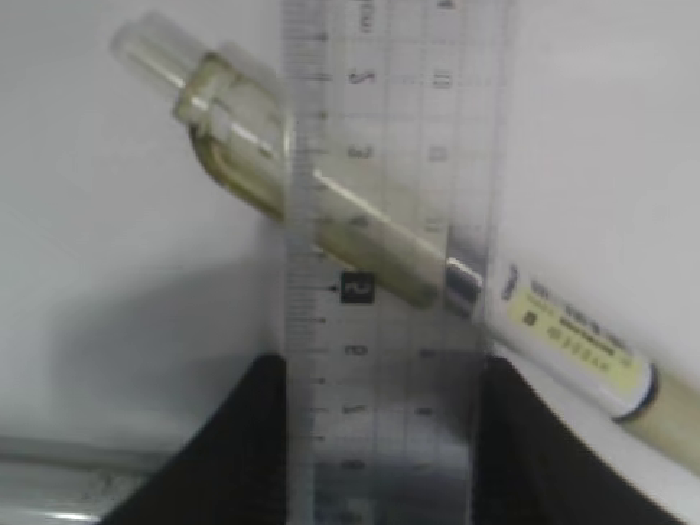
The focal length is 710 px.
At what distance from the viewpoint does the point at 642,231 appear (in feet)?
0.363

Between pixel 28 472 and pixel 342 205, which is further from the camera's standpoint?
pixel 28 472

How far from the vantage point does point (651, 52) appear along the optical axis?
0.331 ft

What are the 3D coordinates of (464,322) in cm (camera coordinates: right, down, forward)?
(1.7, 0.9, 10.8)

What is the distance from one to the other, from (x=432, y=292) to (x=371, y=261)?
1.0 cm

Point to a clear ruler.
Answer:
[390, 117]

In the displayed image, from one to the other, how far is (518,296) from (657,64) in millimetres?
39

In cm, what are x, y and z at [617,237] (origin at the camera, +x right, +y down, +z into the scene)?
(4.2, -0.4, 11.1)

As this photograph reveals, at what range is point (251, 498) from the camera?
92 millimetres

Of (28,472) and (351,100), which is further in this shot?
(28,472)

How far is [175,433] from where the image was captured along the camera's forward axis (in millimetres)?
123

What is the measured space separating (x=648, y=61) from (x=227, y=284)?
72 millimetres

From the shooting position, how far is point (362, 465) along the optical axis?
117 millimetres

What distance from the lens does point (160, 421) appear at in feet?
0.402

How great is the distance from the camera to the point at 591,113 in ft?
0.341

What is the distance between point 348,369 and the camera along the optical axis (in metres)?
0.111

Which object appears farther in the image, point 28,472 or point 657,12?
point 28,472

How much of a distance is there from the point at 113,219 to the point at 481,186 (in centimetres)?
5.6

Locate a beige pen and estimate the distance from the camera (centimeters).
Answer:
[570,349], 10.9 centimeters
